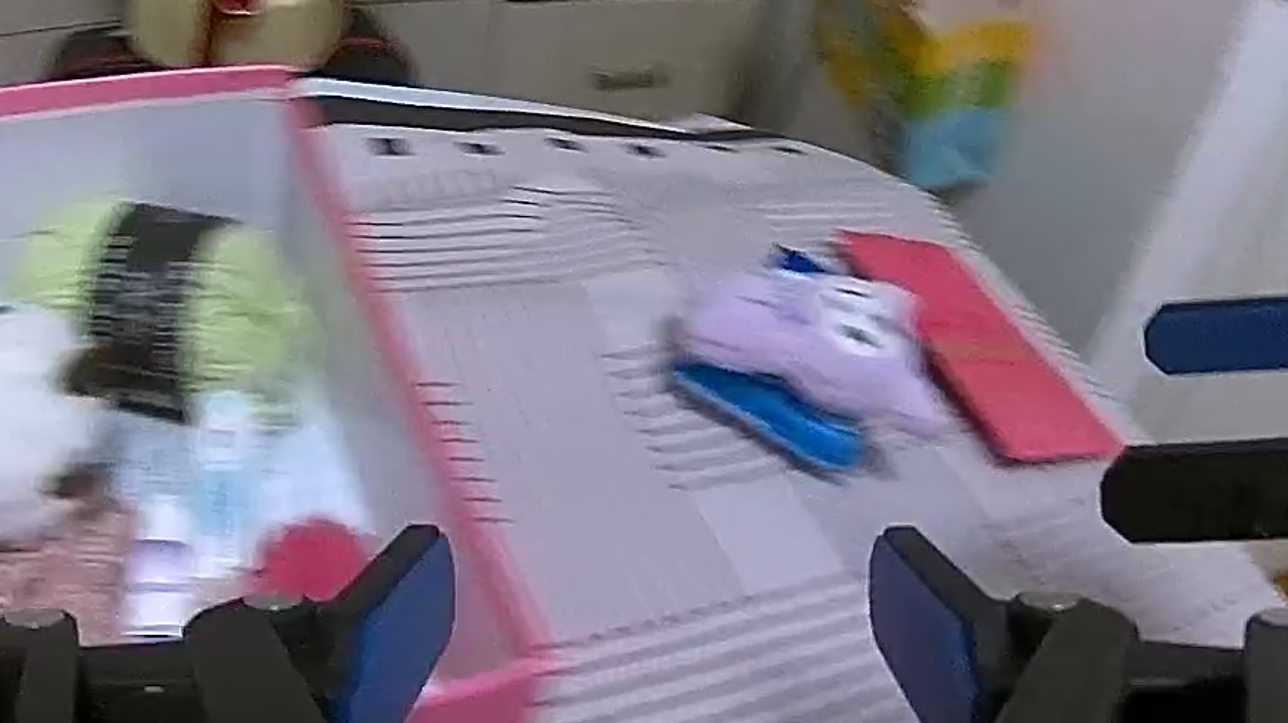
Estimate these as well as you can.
Estimate the offset from the camera to the white plush in cm, expressed along x right, y down, z forward. [-19.8, 4.1, 29.6]
position of the lilac plush toy wrt camera, x right, y down, z forward, units cm? [7.7, 1.8, 44.1]
